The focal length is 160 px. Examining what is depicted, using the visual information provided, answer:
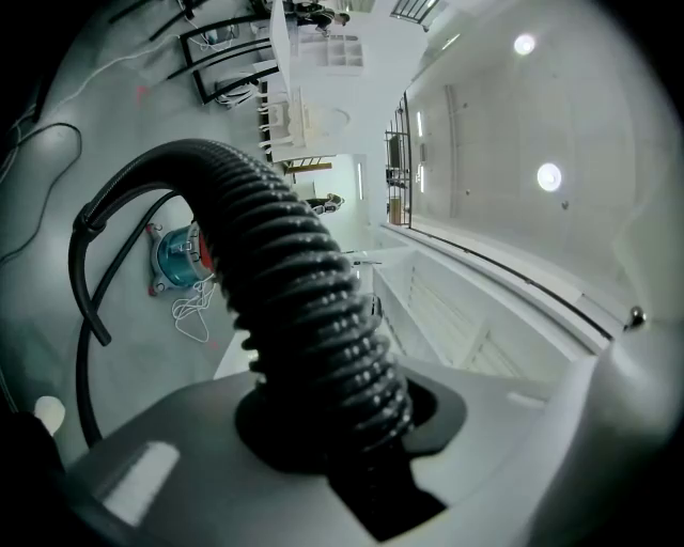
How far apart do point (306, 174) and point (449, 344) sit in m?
5.95

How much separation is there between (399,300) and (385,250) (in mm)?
1267

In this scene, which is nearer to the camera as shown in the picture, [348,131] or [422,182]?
[348,131]

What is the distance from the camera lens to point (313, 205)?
4.52 metres

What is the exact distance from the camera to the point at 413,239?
315.2 cm

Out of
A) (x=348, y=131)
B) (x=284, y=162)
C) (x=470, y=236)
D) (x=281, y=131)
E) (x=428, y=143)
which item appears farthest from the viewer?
(x=428, y=143)

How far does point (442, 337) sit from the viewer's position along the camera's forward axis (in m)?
2.46

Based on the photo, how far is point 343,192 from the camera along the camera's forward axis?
531.5 cm

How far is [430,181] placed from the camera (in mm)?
6401

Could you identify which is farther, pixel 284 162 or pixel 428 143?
pixel 428 143

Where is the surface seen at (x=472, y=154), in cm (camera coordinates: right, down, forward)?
(423.8, -400.3, 381.1)

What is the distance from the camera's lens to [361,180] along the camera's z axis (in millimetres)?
5196

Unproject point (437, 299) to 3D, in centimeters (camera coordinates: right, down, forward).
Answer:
(155.1, 44.2, 250.9)

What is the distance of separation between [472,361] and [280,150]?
181.22 inches

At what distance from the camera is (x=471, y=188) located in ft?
14.25

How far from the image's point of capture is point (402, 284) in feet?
11.18

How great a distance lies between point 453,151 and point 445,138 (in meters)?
0.76
